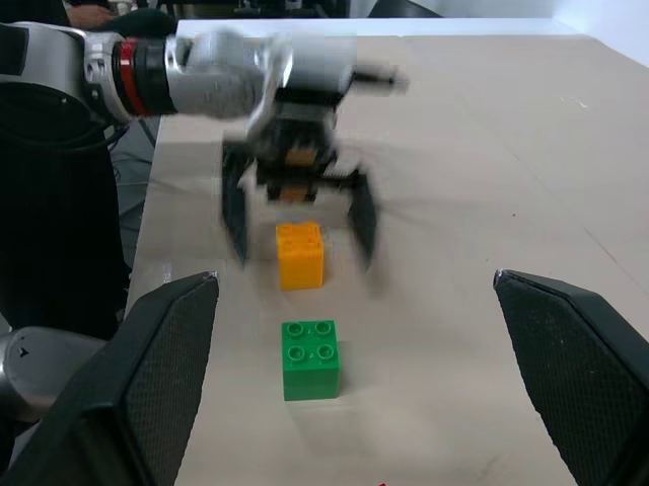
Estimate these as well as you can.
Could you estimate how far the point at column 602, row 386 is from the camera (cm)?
6.5 cm
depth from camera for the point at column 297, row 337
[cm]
21.7 cm
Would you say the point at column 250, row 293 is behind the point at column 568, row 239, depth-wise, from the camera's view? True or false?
false
